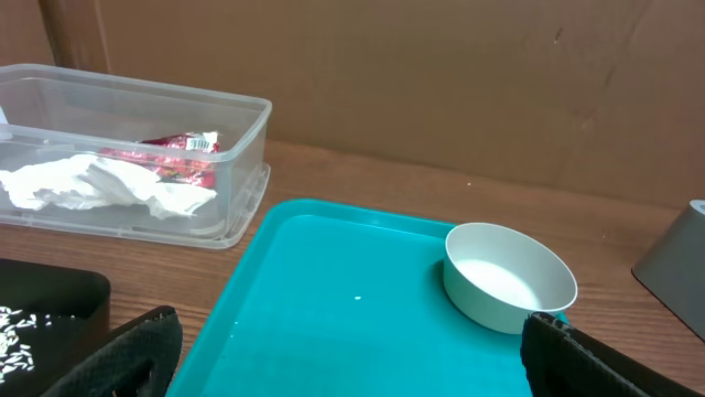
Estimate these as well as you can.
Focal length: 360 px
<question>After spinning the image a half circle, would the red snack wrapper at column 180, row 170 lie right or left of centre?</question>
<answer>Right.</answer>
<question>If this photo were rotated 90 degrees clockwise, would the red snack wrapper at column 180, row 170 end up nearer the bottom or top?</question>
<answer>Top.</answer>
